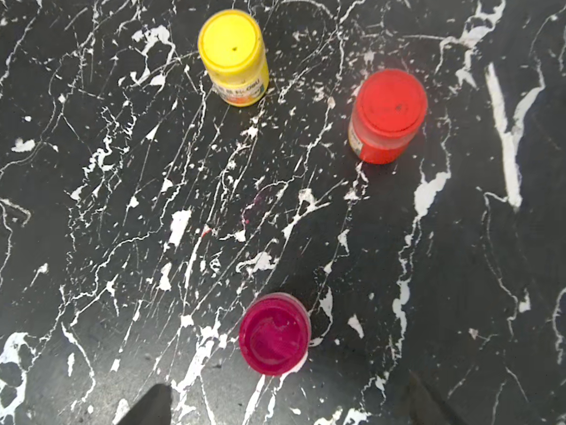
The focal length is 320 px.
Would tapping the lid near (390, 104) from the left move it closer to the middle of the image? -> no
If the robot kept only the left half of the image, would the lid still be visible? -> no
